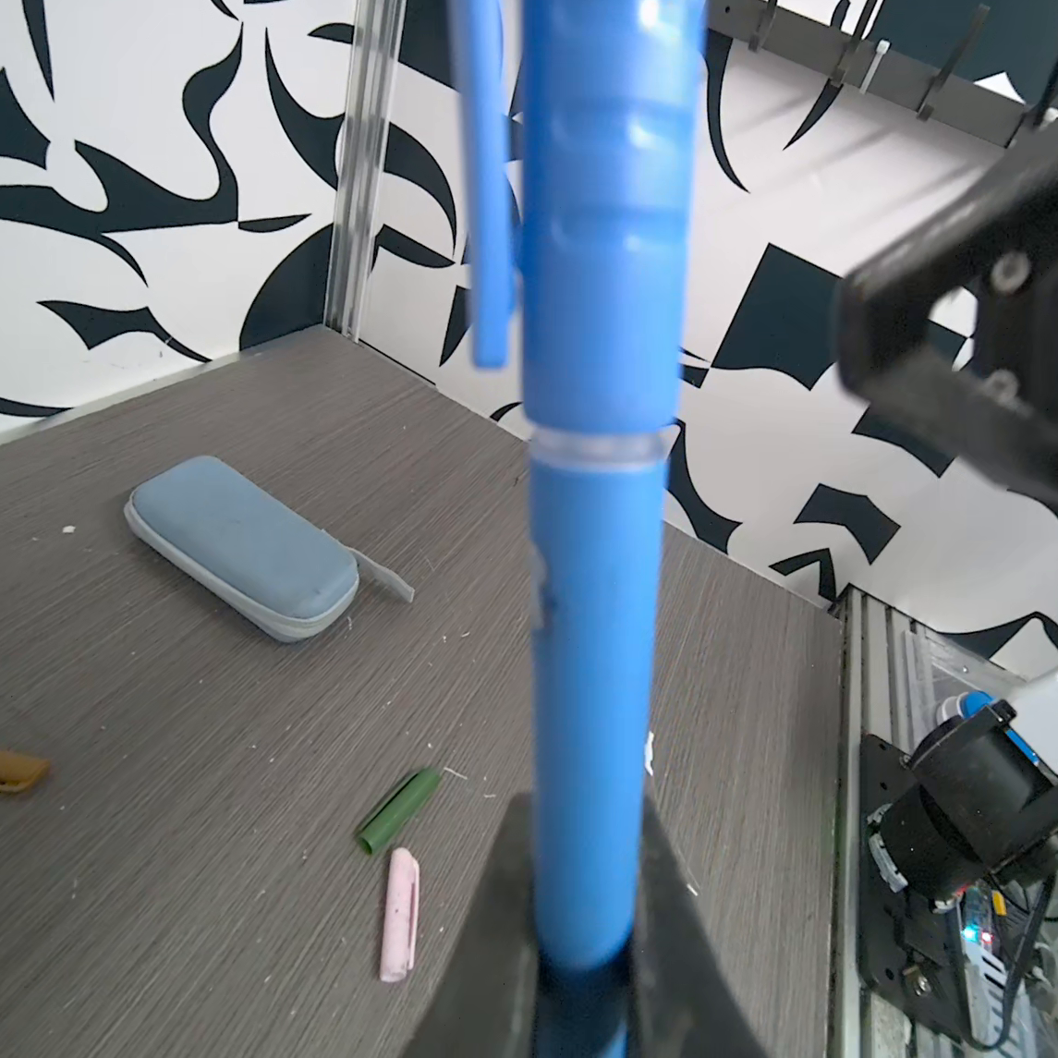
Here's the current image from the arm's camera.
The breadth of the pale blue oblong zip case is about 77 mm.
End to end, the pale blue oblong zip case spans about 176 mm.
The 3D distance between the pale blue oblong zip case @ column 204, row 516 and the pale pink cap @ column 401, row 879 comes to 275 mm.
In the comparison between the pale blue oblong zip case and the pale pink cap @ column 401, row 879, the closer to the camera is the pale pink cap.
